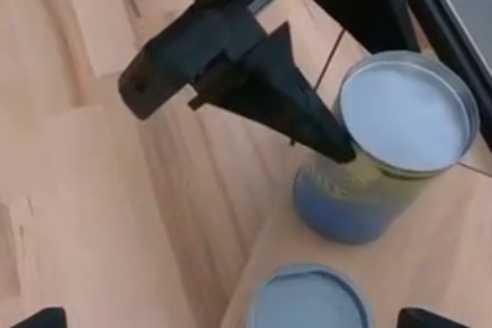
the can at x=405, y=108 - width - 6.0cm.
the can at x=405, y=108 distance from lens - 26.7cm.
